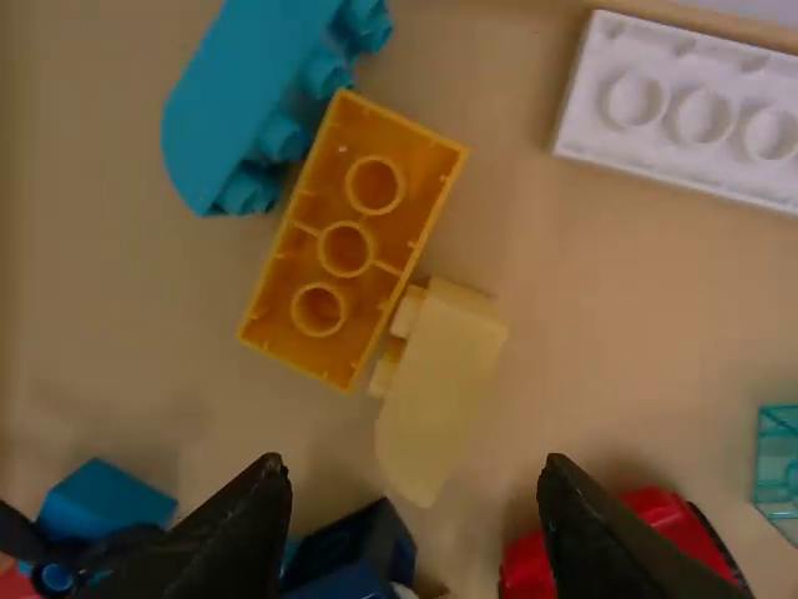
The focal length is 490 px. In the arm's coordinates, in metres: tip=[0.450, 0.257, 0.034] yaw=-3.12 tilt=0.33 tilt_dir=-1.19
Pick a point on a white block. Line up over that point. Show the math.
White block: pixel (671, 105)
Where the gripper would land: (424, 429)
Gap right in the image ≈ 0.058 m
Gap up in the image ≈ 0.078 m
Image right, in the arm's axes = (cos(yaw), sin(yaw)) = (cos(-3.12), sin(-3.12)) = (-1.000, -0.022)
Image up, in the arm's axes = (-sin(yaw), cos(yaw)) = (0.022, -1.000)
Move = gap right × image right + gap up × image up = 0.058 × (-1.000, -0.022) + 0.078 × (0.022, -1.000) = (-0.056, -0.079) m
Target = tip + move = (0.450, 0.257) + (-0.056, -0.079) = (0.394, 0.178) m
Length of the move = √((-0.056)² + (-0.079)²) = 0.097 m
Lined up before the move (within 0.02 m)? 0.097 ≥ 0.02, so no
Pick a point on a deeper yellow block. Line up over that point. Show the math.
Deeper yellow block: pixel (378, 175)
Where the gripper would land: (424, 429)
Gap right in the image ≈ -0.011 m
Gap up in the image ≈ 0.061 m
Image right, in the arm's axes = (cos(yaw), sin(yaw)) = (cos(-3.12), sin(-3.12)) = (-1.000, -0.022)
Image up, in the arm's axes = (-sin(yaw), cos(yaw)) = (0.022, -1.000)
Move = gap right × image right + gap up × image up = -0.011 × (-1.000, -0.022) + 0.061 × (0.022, -1.000) = (0.012, -0.061) m
Target = tip + move = (0.450, 0.257) + (0.012, -0.061) = (0.462, 0.196) m
Length of the move = √(0.012² + (-0.061)²) = 0.062 m
Lined up before the move (within 0.02 m)? 0.062 ≥ 0.02, so no
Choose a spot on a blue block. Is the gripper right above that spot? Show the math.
Blue block: pixel (364, 552)
Where the gripper would land: (424, 429)
Gap right in the image ≈ -0.016 m
Gap up in the image ≈ -0.036 m
Image right, in the arm's axes = (cos(yaw), sin(yaw)) = (cos(-3.12), sin(-3.12)) = (-1.000, -0.022)
Image up, in the arm's axes = (-sin(yaw), cos(yaw)) = (0.022, -1.000)
Move = gap right × image right + gap up × image up = -0.016 × (-1.000, -0.022) + (-0.036) × (0.022, -1.000) = (0.015, 0.036) m
Target = tip + move = (0.450, 0.257) + (0.015, 0.036) = (0.465, 0.293) m
Length of the move = √(0.015² + 0.036²) = 0.039 m
Lined up (within 0.02 m)? 0.039 ≥ 0.02, so no
